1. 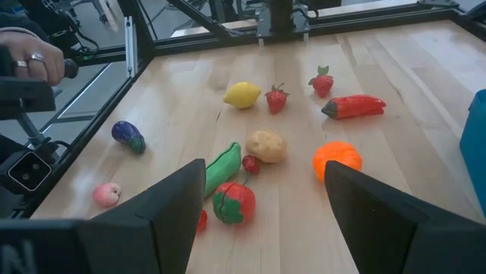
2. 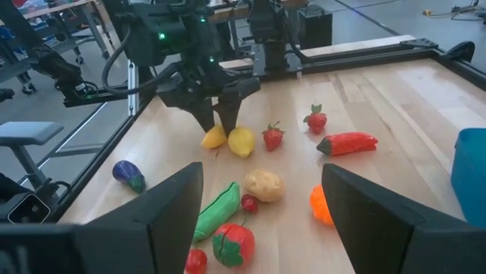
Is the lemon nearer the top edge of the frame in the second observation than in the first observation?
no

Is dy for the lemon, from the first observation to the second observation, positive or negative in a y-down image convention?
positive

